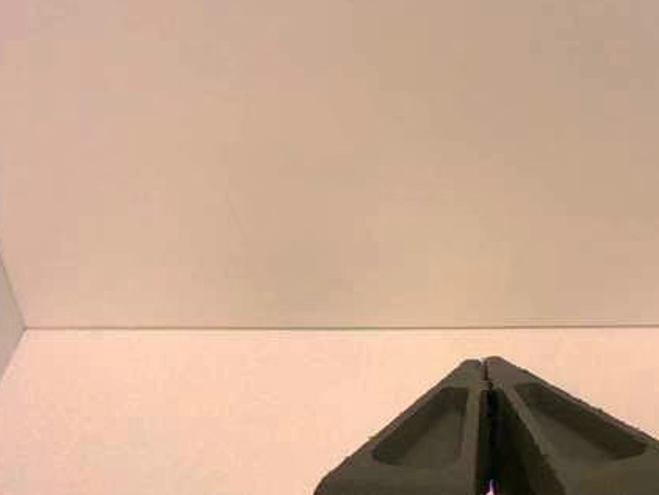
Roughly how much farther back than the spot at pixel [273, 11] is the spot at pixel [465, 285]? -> The distance from the camera to the spot at pixel [465, 285] exceeds that to the spot at pixel [273, 11] by 11.7 centimetres.
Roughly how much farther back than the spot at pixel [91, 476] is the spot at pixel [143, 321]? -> The distance from the camera to the spot at pixel [143, 321] exceeds that to the spot at pixel [91, 476] by 12.6 centimetres.
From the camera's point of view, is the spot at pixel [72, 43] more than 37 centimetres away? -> Yes.
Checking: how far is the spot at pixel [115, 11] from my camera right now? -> The spot at pixel [115, 11] appears at a camera distance of 48.4 centimetres.
